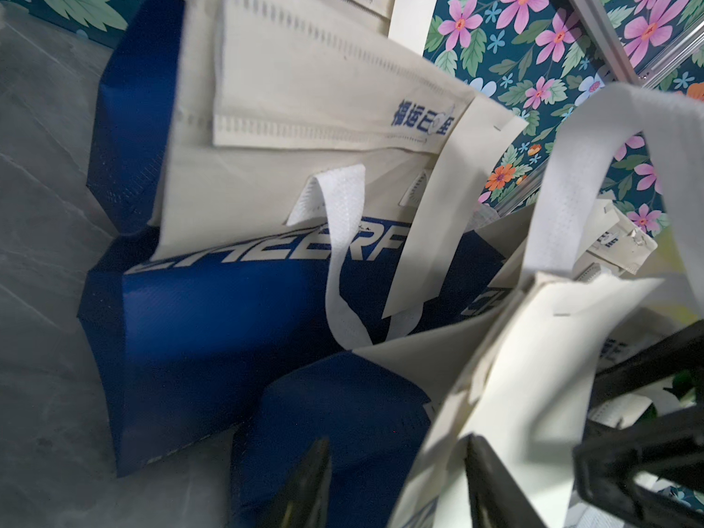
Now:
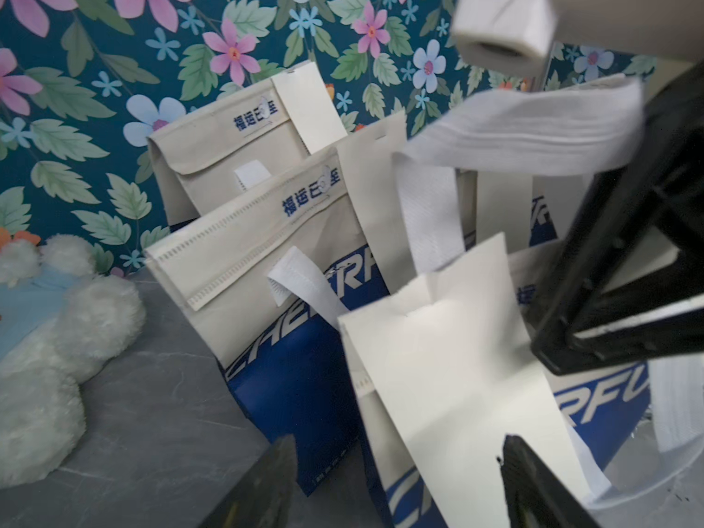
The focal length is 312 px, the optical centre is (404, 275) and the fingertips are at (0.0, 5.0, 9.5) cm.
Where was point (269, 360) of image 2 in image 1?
[204, 279]
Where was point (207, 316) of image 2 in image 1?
[211, 165]
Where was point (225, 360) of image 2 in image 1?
[166, 249]
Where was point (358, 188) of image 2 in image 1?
[448, 159]
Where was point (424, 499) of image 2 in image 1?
out of view
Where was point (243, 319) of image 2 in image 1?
[239, 211]
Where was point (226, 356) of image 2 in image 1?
[174, 244]
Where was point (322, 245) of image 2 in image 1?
[371, 188]
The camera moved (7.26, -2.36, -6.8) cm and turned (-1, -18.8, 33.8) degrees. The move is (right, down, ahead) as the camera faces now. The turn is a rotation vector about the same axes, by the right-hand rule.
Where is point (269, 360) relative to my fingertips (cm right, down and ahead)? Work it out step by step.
Same point in image 1: (204, 279)
Lens distortion: small
Without the rotation = (204, 279) rotated by (1, 18.8, -33.8) degrees = (351, 343)
Disparity in x = 351 - 269 = 82 px
Pixels from centre = 351 - 404 = -53 px
Depth = (focal length * move right - pixels from centre * move ahead) / disparity = (312 * 7.26 - (-53) * (-6.8)) / 82 = (2265.12 - 360.4) / 82 = 1904.72 / 82 = 23.2 cm
Right of the camera: about -10.0 cm
Down from the camera: about 5.9 cm
From the fingertips = (right, down, depth) - fingertips = (-10.0, 5.9, 23.2) - (0.0, 5.0, 9.5) = (-10.0, 0.9, 13.7) cm
Between the fingers? no
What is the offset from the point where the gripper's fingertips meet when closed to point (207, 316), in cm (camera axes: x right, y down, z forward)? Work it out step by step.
Same point in image 1: (211, 165)
Lens distortion: small
Without the rotation = (211, 165) rotated by (1, 18.8, -33.8) degrees = (303, 257)
Disparity in x = 303 - 207 = 96 px
Pixels from centre = 303 - 404 = -101 px
Depth = (focal length * move right - pixels from centre * move ahead) / disparity = (312 * 7.26 - (-101) * (-6.8)) / 96 = (2265.12 - 686.8) / 96 = 1578.32 / 96 = 16.4 cm
Right of the camera: about -10.3 cm
Down from the camera: about 2.0 cm
From the fingertips = (right, down, depth) - fingertips = (-10.3, 2.0, 16.4) - (0.0, 5.0, 9.5) = (-10.3, -3.0, 6.9) cm
Between the fingers? no
